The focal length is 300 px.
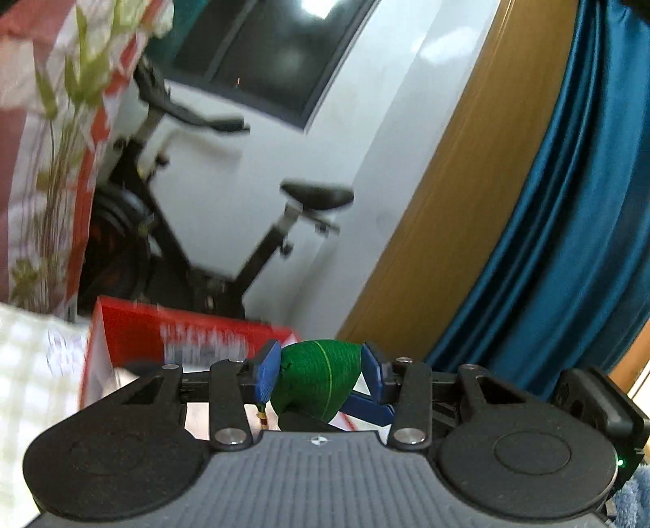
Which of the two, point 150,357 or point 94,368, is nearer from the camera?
point 94,368

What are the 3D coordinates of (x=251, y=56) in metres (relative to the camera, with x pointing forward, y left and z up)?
(1.080, 0.312, 0.986)

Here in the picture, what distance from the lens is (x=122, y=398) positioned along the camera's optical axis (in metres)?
0.07

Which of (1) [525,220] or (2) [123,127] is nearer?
(1) [525,220]

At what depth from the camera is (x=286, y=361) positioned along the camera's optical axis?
0.15 meters

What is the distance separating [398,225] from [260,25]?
115.1cm

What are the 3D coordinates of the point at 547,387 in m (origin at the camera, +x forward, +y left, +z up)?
(0.589, -0.593, -0.293)

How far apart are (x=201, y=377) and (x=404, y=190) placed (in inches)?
34.32

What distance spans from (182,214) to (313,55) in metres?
0.94

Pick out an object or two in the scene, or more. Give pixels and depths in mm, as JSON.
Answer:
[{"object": "red cardboard box", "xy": [134, 329], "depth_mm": 349}]

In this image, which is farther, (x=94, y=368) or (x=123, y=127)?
(x=123, y=127)

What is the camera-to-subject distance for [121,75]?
547 mm

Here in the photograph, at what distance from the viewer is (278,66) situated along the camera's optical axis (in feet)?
3.69

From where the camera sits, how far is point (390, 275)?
78.2cm

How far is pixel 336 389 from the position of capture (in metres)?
0.15

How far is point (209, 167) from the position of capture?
3.700 feet

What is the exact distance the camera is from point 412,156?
0.87m

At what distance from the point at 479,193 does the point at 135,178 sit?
1054 mm
